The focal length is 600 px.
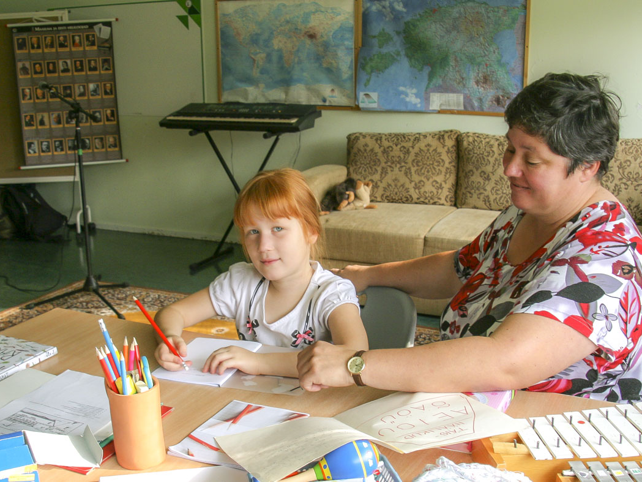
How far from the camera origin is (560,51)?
359 centimetres

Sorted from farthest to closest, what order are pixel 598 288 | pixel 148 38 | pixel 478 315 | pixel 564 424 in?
pixel 148 38, pixel 478 315, pixel 598 288, pixel 564 424

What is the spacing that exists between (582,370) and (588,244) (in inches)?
9.5

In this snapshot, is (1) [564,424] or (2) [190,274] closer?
(1) [564,424]

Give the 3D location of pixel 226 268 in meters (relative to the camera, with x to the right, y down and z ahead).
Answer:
(-0.65, 0.19, 4.15)

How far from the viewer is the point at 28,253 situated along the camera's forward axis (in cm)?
463

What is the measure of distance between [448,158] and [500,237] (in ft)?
7.73

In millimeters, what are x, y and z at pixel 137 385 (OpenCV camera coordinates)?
(-257, 203, 850)

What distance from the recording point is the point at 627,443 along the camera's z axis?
2.67ft

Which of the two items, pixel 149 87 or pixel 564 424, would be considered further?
pixel 149 87

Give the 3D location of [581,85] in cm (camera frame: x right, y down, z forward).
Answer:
(54, -32, 121)

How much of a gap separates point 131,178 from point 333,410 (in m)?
4.58

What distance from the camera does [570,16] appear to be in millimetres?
3530

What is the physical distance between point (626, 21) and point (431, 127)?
51.6 inches

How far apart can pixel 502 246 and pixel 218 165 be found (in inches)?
142

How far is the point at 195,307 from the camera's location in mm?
1511

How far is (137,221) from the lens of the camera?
17.4 feet

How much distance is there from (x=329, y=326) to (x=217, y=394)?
1.25 feet

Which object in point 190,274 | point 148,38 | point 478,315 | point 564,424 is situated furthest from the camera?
point 148,38

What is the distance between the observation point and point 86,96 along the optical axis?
195 inches

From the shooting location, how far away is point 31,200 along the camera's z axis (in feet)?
16.6

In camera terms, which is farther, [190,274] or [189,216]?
[189,216]

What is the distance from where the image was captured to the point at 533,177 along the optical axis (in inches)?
49.3
